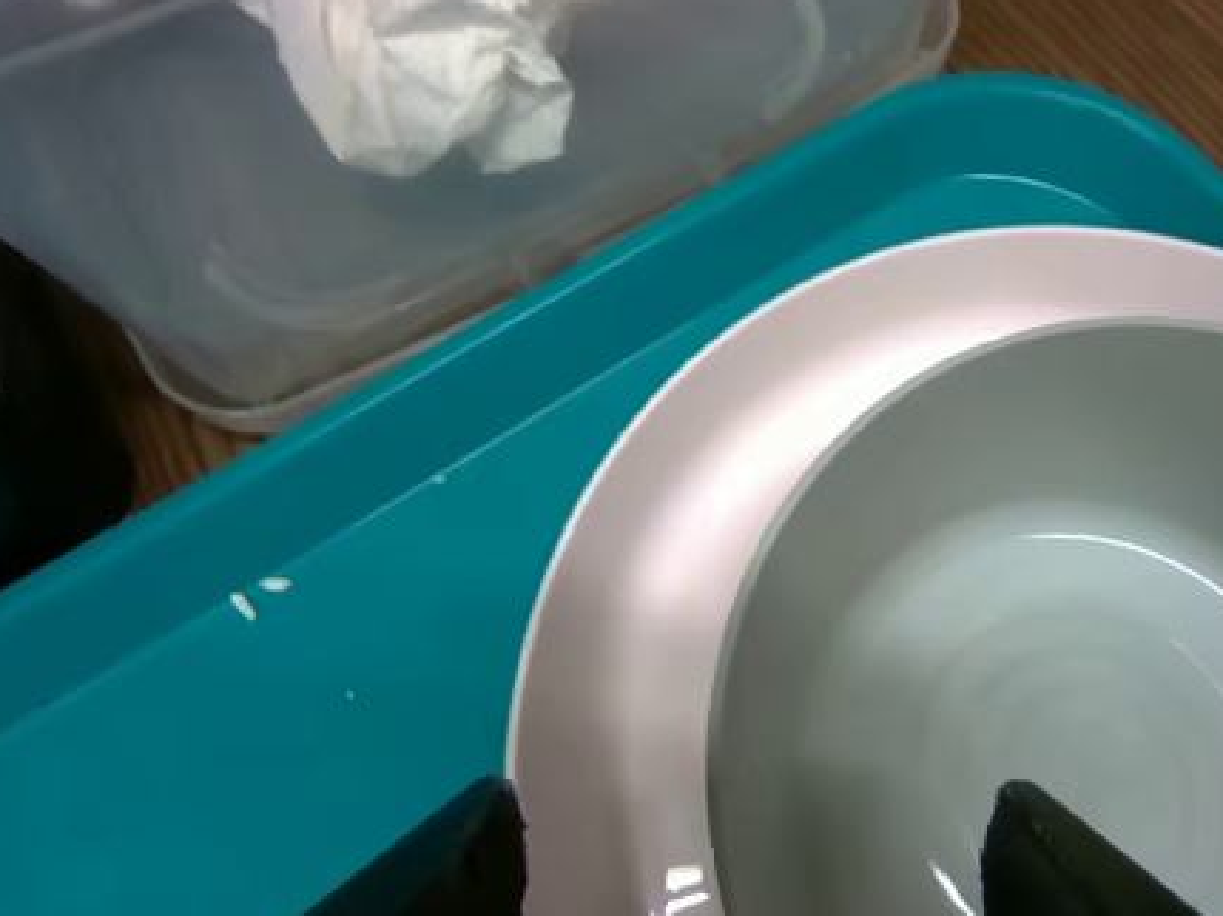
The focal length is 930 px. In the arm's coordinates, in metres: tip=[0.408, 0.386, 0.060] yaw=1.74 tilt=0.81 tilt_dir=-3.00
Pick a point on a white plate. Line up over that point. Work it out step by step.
White plate: pixel (632, 638)
Spot straight below the gripper: (741, 837)
Gap right in the picture ≈ -0.018 m
Gap up in the picture ≈ 0.031 m
Picture right, in the arm's axes = (cos(yaw), sin(yaw)) = (cos(1.74), sin(1.74)) = (-0.168, 0.986)
Picture up, in the arm's axes = (-sin(yaw), cos(yaw)) = (-0.986, -0.168)
Move = gap right × picture right + gap up × picture up = -0.018 × (-0.168, 0.986) + 0.031 × (-0.986, -0.168) = (-0.028, -0.023) m
Goal = tip + move = (0.408, 0.386) + (-0.028, -0.023) = (0.380, 0.363) m
Length of the move = √((-0.028)² + (-0.023)²) = 0.036 m
Already lined up (within 0.02 m)? 0.036 ≥ 0.02, so no
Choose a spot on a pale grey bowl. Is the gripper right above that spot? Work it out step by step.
Pale grey bowl: pixel (1099, 638)
Spot straight below the gripper: (741, 837)
Gap right in the picture ≈ 0.064 m
Gap up in the picture ≈ 0.034 m
Picture right, in the arm's axes = (cos(yaw), sin(yaw)) = (cos(1.74), sin(1.74)) = (-0.168, 0.986)
Picture up, in the arm's axes = (-sin(yaw), cos(yaw)) = (-0.986, -0.168)
Move = gap right × picture right + gap up × picture up = 0.064 × (-0.168, 0.986) + 0.034 × (-0.986, -0.168) = (-0.044, 0.057) m
Goal = tip + move = (0.408, 0.386) + (-0.044, 0.057) = (0.364, 0.443) m
Length of the move = √((-0.044)² + 0.057²) = 0.072 m
Lined up (within 0.02 m)? 0.072 ≥ 0.02, so no
